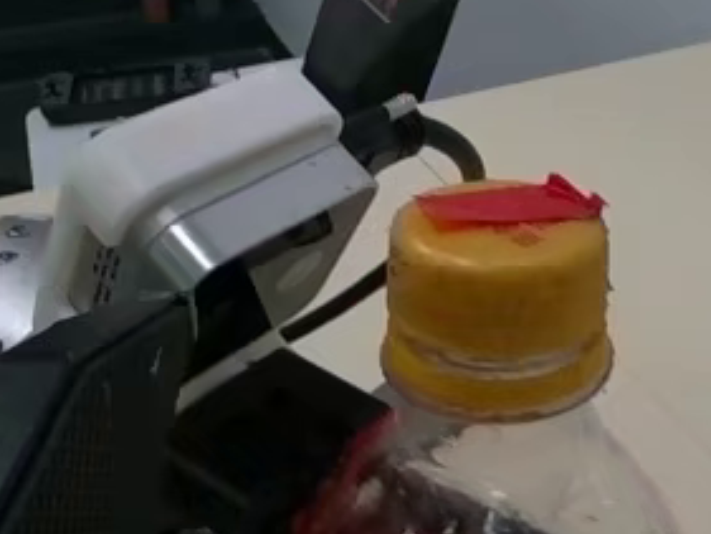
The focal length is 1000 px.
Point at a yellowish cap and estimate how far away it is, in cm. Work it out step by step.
Pixel: (497, 307)
Edges: (388, 306), (605, 320)
Span in the image = sqrt((605 - 388)^2 + (320 - 306)^2) = 217 px
True span: about 2.6 cm
Depth = focal length * true span / span in the image = 1000 * 2.6 / 217 = 12.0 cm
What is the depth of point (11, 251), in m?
0.236
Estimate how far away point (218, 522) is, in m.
0.161
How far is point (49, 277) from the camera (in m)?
0.177
